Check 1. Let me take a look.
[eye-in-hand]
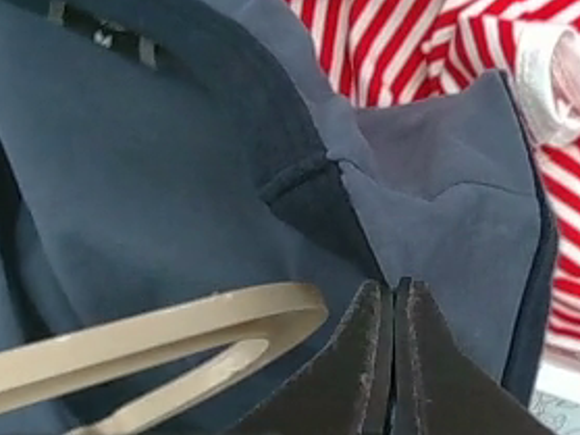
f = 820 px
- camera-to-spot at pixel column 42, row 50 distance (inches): 10.7
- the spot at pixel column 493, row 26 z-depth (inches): 9.7
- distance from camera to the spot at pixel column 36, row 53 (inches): 10.7
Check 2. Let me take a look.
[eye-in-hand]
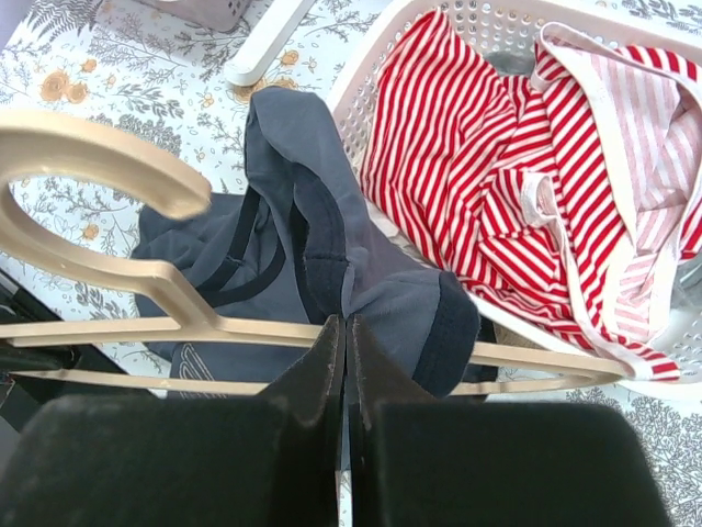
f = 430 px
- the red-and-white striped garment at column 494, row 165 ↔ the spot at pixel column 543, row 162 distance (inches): 1.4
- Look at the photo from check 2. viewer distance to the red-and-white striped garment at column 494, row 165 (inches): 13.3
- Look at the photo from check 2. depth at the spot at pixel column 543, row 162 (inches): 12.7
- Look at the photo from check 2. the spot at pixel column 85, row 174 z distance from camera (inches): 4.1
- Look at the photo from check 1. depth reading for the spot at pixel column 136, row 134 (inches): 10.5
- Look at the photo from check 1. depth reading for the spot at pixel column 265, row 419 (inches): 3.4
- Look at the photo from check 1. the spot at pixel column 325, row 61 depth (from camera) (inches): 11.7
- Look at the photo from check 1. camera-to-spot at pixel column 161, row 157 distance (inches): 10.4
